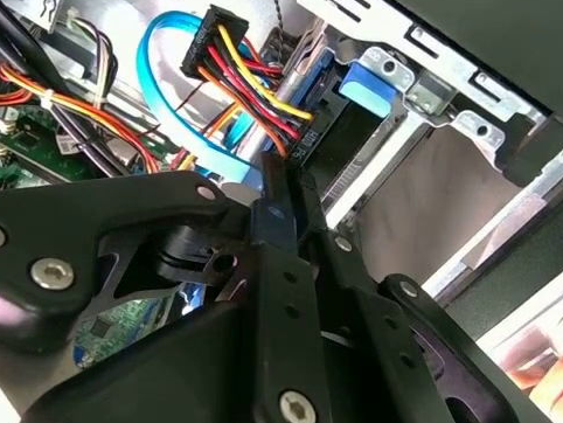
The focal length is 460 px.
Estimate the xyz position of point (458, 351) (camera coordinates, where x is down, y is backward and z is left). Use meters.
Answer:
(0.032, -0.107, -0.040)

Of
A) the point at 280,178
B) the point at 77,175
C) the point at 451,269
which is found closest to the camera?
the point at 280,178

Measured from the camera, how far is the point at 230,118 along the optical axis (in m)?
0.263

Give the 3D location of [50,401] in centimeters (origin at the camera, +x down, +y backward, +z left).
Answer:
(2.5, -5.7, 3.0)

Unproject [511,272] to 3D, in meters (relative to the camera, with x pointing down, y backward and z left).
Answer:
(0.020, -0.153, -0.074)

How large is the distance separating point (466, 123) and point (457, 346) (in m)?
0.072

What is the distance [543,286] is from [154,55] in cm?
25.3

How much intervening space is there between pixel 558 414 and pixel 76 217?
0.382m

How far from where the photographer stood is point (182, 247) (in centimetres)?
11.0

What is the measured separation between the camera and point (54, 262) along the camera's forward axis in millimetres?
71

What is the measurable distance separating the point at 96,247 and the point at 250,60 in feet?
0.410

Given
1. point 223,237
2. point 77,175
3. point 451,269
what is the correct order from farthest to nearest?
point 77,175
point 451,269
point 223,237

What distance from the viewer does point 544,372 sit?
14.94 inches

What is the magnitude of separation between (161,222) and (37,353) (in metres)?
0.038

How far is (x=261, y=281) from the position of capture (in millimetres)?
90

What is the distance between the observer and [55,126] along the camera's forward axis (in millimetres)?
308

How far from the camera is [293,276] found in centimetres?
9.6

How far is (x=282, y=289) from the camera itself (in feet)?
0.296

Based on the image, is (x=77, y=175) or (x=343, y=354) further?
(x=77, y=175)

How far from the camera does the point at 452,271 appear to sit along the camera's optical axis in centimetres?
16.3

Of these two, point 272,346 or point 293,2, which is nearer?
point 272,346

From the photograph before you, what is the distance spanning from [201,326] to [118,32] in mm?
267

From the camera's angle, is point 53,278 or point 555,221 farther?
point 555,221
